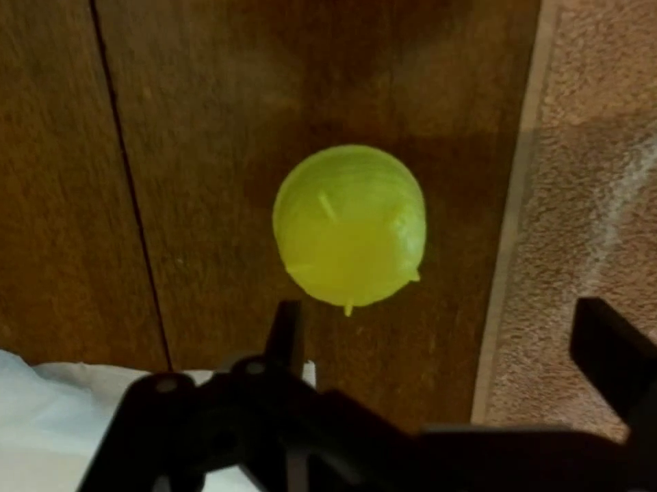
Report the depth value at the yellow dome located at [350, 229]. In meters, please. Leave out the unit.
0.146
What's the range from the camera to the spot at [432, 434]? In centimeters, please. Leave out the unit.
9.5
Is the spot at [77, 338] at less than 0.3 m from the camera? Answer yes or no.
Yes.
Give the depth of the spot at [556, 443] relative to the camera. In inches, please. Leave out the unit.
3.6
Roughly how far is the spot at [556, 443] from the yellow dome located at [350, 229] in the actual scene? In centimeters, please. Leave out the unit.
7.8
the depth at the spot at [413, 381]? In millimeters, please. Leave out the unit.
238
